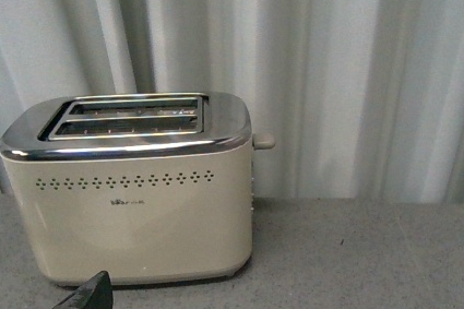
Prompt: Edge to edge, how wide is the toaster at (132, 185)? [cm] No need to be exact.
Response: 24 cm

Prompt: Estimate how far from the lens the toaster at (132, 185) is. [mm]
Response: 421 mm

